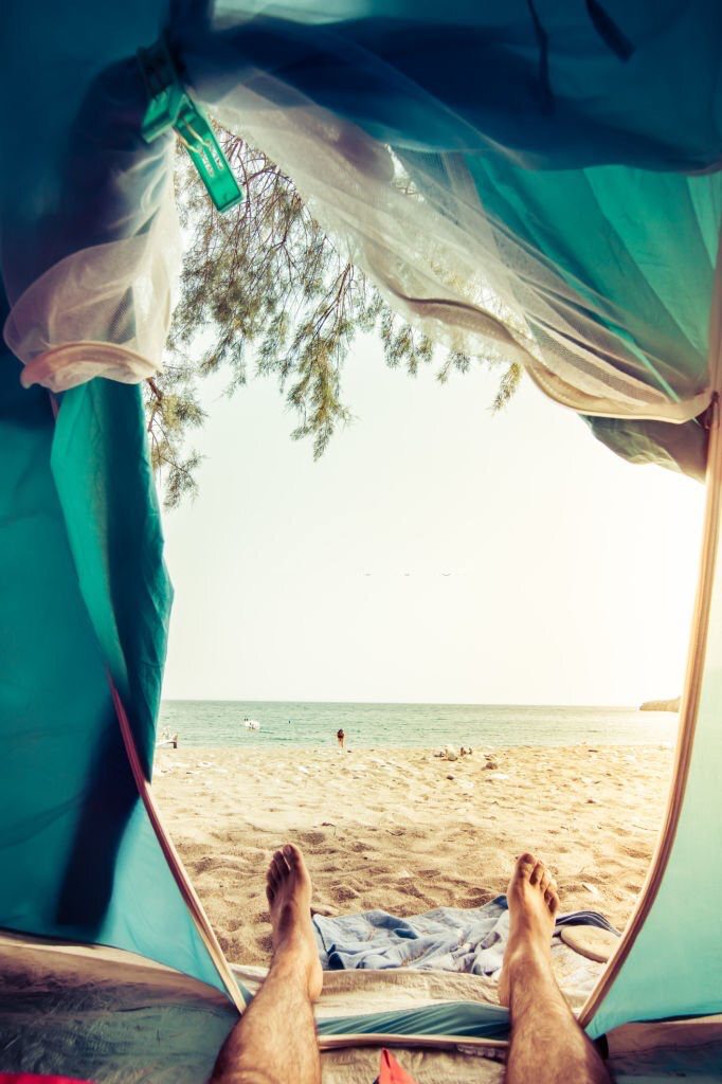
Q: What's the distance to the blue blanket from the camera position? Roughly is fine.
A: 150 cm
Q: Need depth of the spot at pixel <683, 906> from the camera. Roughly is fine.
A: 104 cm
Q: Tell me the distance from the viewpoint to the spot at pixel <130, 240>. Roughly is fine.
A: 101 cm
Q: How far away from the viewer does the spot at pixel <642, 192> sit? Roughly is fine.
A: 99 cm
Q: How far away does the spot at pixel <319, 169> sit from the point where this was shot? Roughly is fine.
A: 97 cm
